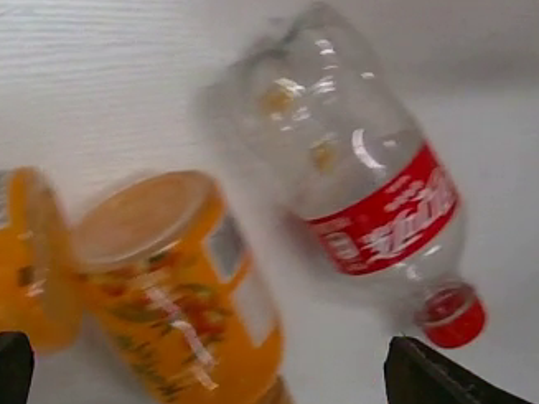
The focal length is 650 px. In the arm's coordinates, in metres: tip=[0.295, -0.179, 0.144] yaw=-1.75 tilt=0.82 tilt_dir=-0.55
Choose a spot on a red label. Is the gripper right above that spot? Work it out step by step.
Red label: pixel (370, 236)
Spot straight below the gripper: (142, 304)
Offset right in the image ≈ 0.093 m
Offset up in the image ≈ 0.019 m
Image right, in the arm's axes = (cos(yaw), sin(yaw)) = (cos(-1.75), sin(-1.75)) = (-0.178, -0.984)
Image up, in the arm's axes = (-sin(yaw), cos(yaw)) = (0.984, -0.178)
Move = offset right × image right + offset up × image up = 0.093 × (-0.178, -0.984) + 0.019 × (0.984, -0.178) = (0.002, -0.095) m
Target = tip + move = (0.295, -0.179) + (0.002, -0.095) = (0.297, -0.274) m
Distance to move = √(0.002² + (-0.095)²) = 0.095 m
Lined up (within 0.02 m)? 0.095 ≥ 0.02, so no
